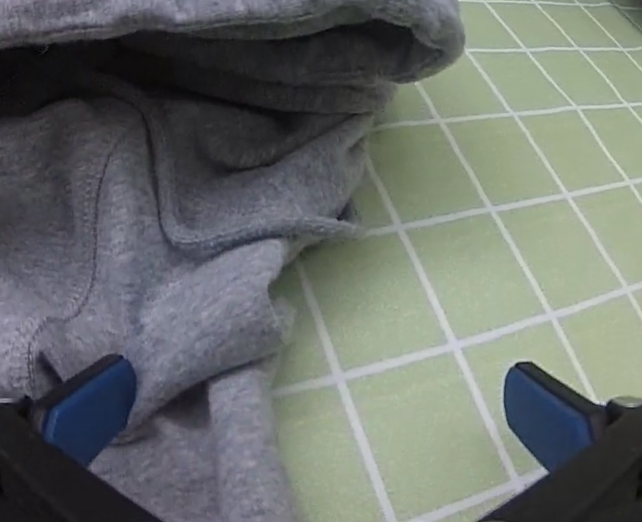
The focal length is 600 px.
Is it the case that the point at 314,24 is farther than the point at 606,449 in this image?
Yes

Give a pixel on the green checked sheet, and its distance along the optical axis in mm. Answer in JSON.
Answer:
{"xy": [592, 226], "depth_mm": 219}

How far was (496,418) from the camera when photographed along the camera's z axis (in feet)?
0.55

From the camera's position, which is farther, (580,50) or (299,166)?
(580,50)

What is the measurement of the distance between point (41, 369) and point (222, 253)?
0.06 meters

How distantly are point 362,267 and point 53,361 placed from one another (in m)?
0.10

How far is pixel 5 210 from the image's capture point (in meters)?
0.15

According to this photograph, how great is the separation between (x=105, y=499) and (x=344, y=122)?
15.4cm

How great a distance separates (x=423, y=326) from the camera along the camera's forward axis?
0.603 feet

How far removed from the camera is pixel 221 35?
16.8 centimetres

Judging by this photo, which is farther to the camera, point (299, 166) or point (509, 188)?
point (509, 188)

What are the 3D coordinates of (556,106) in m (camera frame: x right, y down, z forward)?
(0.111, -0.072, 0.259)

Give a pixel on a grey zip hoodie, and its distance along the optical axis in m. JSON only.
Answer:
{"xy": [57, 114], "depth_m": 0.158}

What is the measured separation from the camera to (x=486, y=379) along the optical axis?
17.5cm

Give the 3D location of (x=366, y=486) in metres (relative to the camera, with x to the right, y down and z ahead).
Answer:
(0.012, 0.061, 0.153)

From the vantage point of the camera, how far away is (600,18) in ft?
1.06

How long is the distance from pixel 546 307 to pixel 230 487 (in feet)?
0.40

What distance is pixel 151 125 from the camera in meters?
0.17

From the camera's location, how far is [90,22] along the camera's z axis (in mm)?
131
